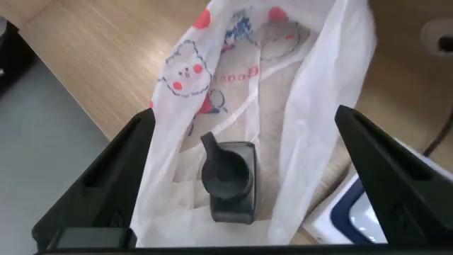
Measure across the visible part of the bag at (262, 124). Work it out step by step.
Actual size ≈ 17.7 cm
Edge pixels: (153, 107), (337, 137)
Apparent size = sqrt((337 - 153)^2 + (137 - 107)^2) = 186 px
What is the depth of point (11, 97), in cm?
135.3
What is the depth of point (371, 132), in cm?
9.6
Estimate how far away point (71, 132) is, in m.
1.174
